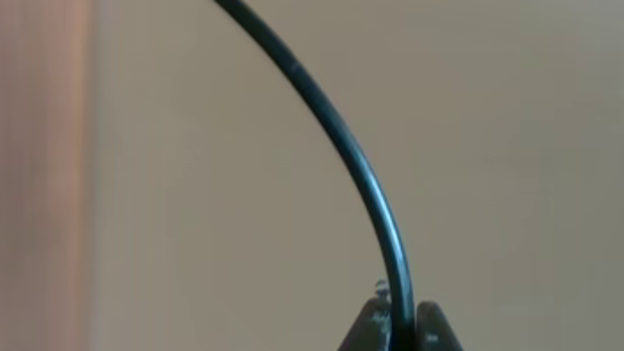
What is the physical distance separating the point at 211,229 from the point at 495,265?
0.294 meters

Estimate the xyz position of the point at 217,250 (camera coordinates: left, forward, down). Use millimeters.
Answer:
(96, 636, 77)

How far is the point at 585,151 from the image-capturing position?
0.464 m

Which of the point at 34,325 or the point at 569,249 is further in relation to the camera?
the point at 34,325

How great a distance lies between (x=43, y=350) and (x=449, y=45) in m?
0.559

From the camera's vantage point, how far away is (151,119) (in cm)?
62.5

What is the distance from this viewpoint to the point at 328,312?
23.84 inches

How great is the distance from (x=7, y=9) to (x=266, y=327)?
392 millimetres

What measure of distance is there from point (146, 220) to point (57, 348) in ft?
0.647

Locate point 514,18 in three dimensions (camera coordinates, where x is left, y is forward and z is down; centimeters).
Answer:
(-17.1, 45.9, -13.3)

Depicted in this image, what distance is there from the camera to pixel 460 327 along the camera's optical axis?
1.810 ft

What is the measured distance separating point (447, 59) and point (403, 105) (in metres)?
0.059

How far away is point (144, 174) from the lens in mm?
646

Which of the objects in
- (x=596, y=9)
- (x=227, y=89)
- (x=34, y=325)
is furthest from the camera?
(x=34, y=325)

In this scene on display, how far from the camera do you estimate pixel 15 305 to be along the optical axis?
2.149 ft

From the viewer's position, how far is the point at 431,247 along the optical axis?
54.3 cm

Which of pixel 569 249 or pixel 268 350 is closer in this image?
pixel 569 249

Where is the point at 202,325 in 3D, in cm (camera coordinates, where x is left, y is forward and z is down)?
(11.4, 66.8, 16.1)

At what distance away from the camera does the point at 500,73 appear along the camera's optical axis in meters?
0.476

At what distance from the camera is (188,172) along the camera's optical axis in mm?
625

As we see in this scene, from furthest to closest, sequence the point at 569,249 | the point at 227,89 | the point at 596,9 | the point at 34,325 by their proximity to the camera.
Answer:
the point at 34,325 → the point at 227,89 → the point at 569,249 → the point at 596,9

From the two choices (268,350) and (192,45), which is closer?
(192,45)

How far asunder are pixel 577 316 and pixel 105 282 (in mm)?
510
